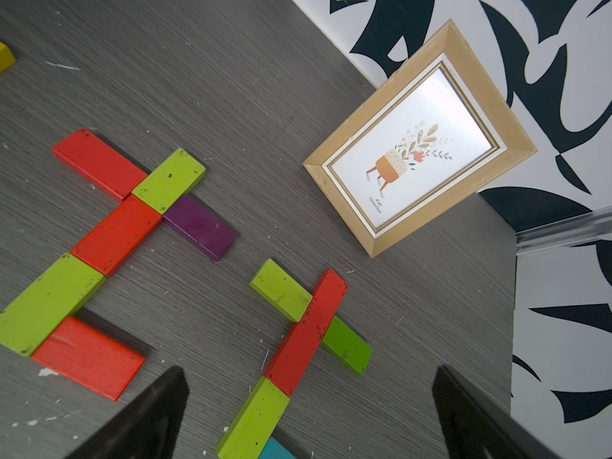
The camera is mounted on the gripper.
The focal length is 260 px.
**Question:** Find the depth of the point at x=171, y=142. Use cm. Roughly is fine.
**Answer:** Approximately 27 centimetres

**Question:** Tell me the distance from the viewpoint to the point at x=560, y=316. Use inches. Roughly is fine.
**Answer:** Approximately 17 inches

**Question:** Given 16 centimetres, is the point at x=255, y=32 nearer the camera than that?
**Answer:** No

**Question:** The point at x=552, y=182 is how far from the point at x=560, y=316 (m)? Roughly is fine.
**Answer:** Approximately 0.22 metres

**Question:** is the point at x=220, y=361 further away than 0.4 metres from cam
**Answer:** No

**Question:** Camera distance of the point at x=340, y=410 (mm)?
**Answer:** Approximately 259 millimetres

